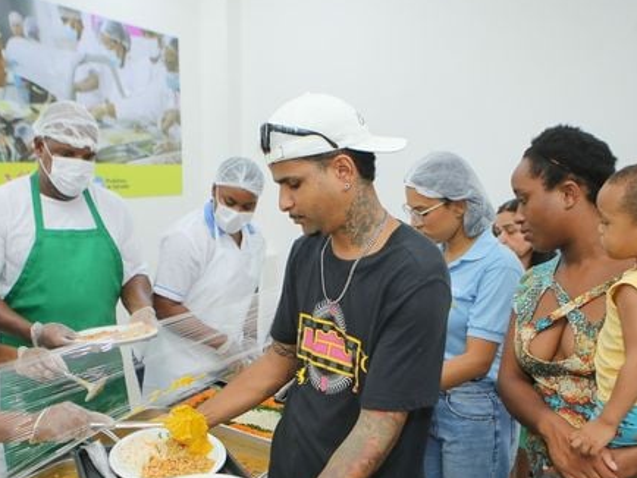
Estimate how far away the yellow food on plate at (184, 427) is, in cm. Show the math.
Edge pixels: (189, 405), (190, 452)
Real size: about 11.9 cm
Size in pixels = sqrt((190 - 189)^2 + (452 - 405)^2) = 47 px
Focal length: about 570 px
Distance = focal length * real size / size in pixels = 570 * 11.9 / 47 = 144.3 cm
